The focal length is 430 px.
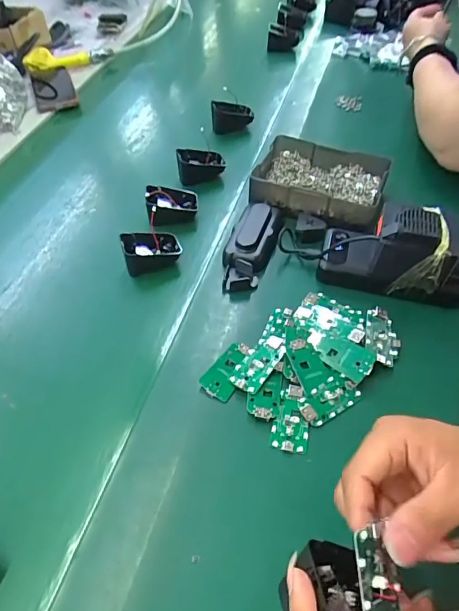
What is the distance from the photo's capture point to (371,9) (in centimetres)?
106.6

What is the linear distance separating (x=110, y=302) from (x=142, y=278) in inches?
1.84

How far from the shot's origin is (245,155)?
30.99 inches

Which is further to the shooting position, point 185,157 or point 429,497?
point 185,157

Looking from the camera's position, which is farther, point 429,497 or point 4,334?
point 4,334

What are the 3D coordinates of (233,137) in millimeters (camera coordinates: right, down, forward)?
(5, -280, 759)

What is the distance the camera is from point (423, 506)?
23.3cm

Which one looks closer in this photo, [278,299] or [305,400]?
[305,400]

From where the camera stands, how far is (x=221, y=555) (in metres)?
0.312

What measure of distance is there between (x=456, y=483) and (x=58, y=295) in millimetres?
447

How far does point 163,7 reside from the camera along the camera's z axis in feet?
3.682

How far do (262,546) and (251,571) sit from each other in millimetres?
20

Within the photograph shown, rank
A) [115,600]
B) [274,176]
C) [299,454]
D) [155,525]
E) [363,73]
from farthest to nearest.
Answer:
1. [363,73]
2. [274,176]
3. [299,454]
4. [155,525]
5. [115,600]

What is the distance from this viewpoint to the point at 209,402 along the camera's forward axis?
1.299 ft

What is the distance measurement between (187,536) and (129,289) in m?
0.294

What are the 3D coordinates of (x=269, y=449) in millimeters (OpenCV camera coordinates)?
(34, 126, 369)

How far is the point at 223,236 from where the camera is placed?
55.5cm

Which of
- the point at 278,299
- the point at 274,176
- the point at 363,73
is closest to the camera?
the point at 278,299

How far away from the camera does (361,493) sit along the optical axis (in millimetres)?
244

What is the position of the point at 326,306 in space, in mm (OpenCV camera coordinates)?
(103, 2, 469)

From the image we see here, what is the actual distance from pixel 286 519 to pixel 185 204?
0.410 metres

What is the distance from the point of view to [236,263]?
505 mm

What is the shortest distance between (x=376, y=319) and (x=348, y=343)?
0.050 metres
